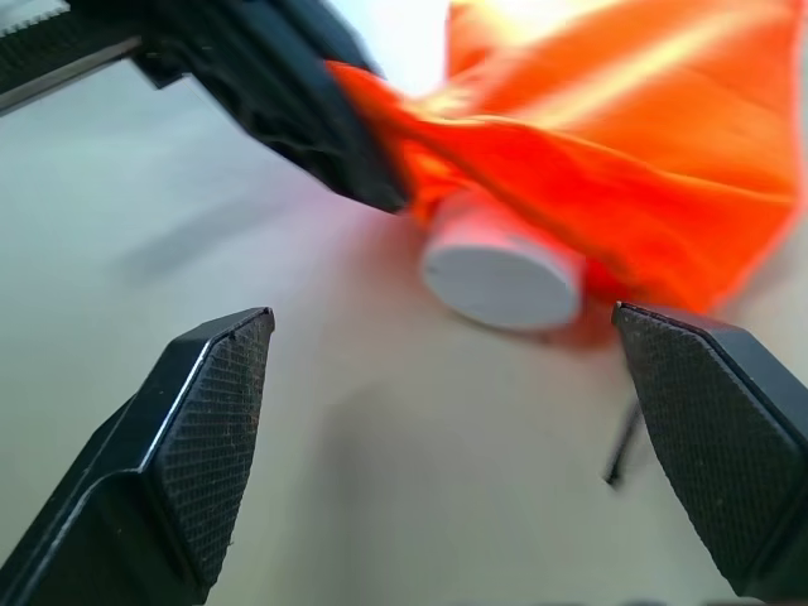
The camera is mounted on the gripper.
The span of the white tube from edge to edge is 4.0 cm.
